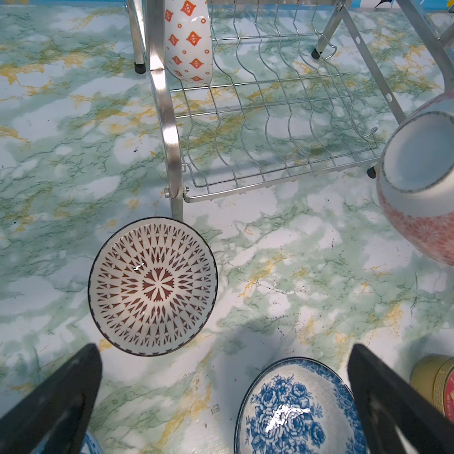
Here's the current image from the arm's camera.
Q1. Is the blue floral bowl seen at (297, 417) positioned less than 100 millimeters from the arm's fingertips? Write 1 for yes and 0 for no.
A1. 0

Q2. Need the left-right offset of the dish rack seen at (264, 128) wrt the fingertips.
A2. Right by 6.9 centimeters

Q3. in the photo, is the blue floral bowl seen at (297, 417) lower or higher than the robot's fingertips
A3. Lower

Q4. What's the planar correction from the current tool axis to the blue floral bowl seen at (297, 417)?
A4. Right by 8.0 centimeters and down by 20.5 centimeters

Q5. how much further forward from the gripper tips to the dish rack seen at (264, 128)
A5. 34.0 centimeters

